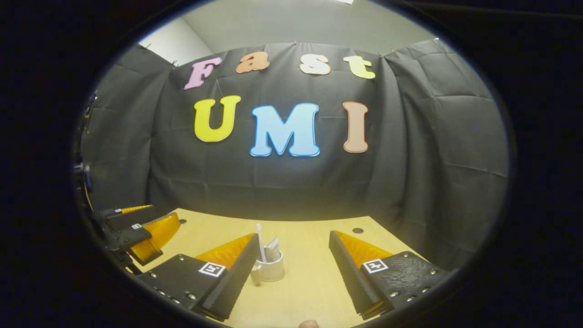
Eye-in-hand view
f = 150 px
Tell me the distance between the camera and the wooden table at column 309, row 278. Reply in plain English.
The wooden table at column 309, row 278 lies at roughly 30.2 cm from the camera.
Could you estimate how far the spot at column 273, row 219 is from the camera? Reply in plain English.
From the viewpoint of this photo, the spot at column 273, row 219 is 72.5 cm away.
Are the camera and the spot at column 393, row 133 separated by more than 42 cm?
Yep
Judging from the image, how far is the spot at column 196, row 207 from the wooden table at column 309, row 278? Reply in plain English.
A string stretched from the spot at column 196, row 207 to the wooden table at column 309, row 278 would measure 77.5 cm.
